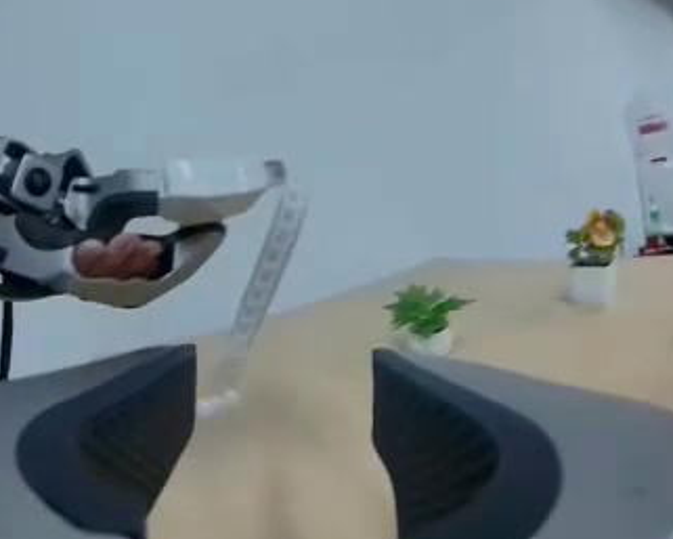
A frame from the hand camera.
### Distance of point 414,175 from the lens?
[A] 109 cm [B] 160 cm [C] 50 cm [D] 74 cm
A

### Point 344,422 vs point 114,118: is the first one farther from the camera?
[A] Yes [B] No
B

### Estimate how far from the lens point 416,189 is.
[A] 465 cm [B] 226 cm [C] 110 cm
C

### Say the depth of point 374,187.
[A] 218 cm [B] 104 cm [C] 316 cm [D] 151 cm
B

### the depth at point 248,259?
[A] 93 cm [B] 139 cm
A

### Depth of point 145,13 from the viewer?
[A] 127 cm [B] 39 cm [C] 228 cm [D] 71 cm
D

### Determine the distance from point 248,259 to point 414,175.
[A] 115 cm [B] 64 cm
B

